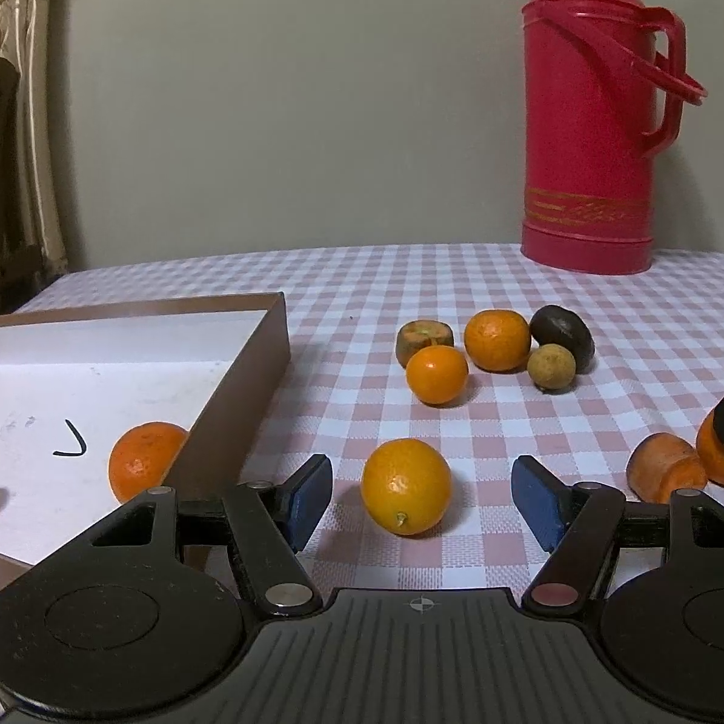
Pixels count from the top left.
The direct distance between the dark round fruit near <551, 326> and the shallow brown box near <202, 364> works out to 0.217 m.
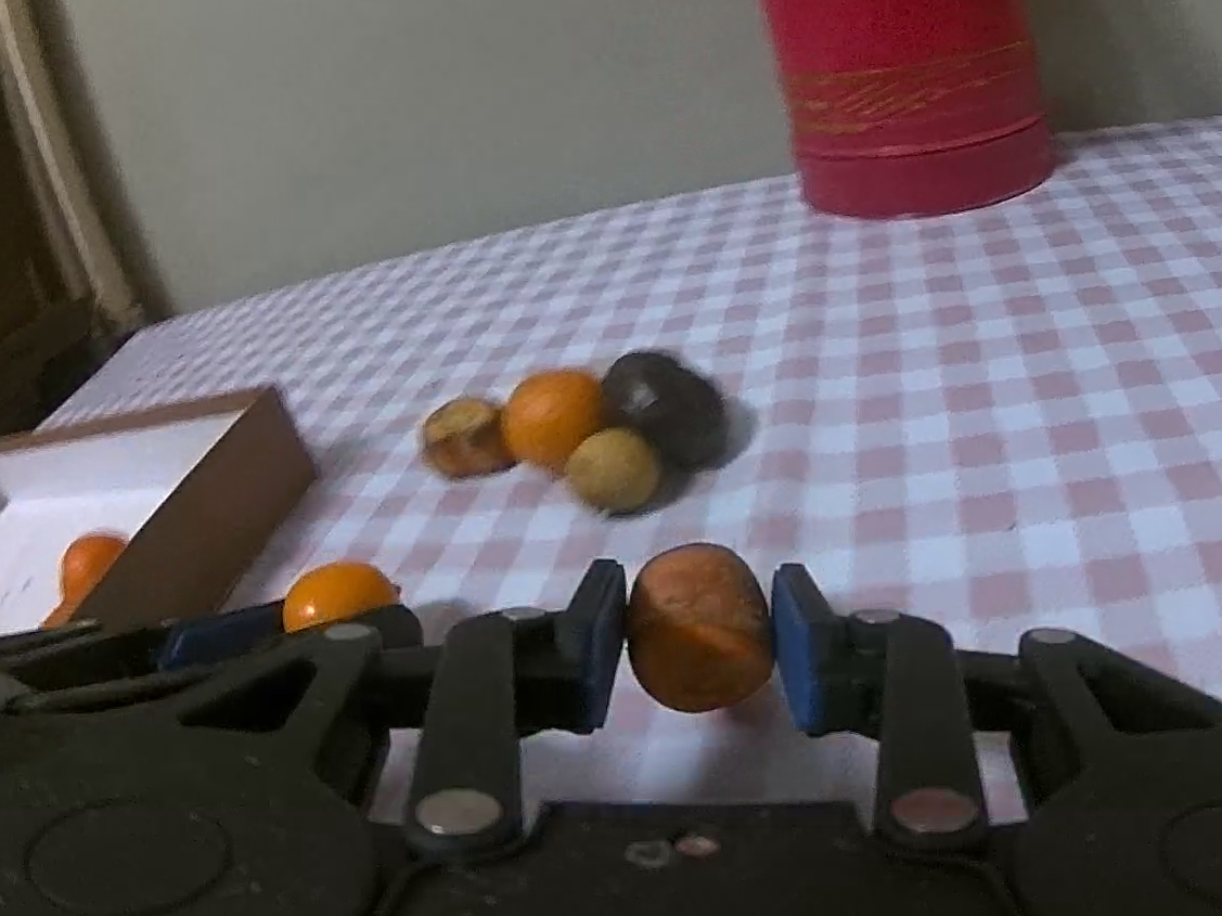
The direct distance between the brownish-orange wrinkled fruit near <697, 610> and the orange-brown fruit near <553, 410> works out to 0.140 m.
